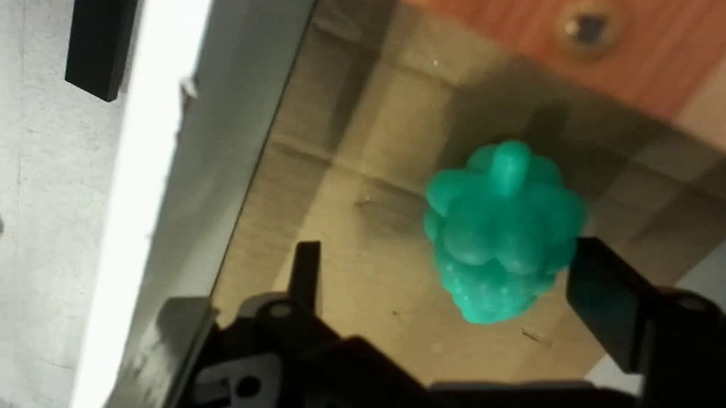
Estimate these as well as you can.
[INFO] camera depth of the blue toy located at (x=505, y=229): 0.146m.
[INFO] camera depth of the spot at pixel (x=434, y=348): 0.215m.
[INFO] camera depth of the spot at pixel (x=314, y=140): 0.173m.
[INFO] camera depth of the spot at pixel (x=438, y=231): 0.164m.
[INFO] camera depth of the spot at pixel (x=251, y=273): 0.205m.
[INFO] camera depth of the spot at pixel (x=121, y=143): 0.103m.
